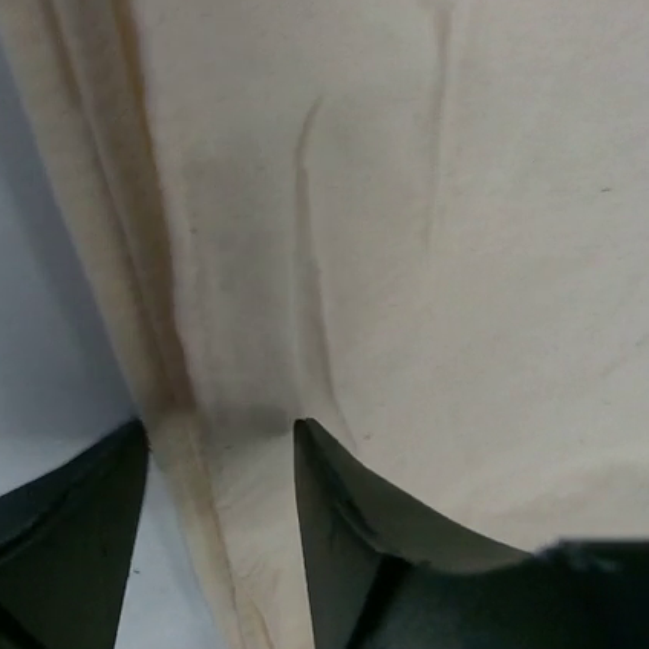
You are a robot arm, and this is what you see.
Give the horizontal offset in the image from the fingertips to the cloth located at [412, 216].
4.1 cm right
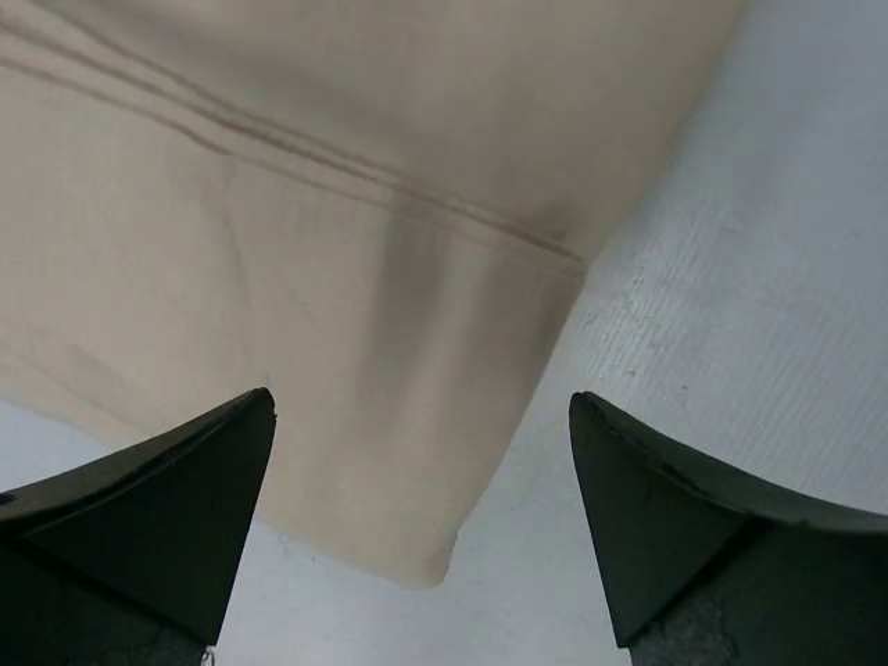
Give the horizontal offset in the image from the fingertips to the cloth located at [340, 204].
4.4 cm left
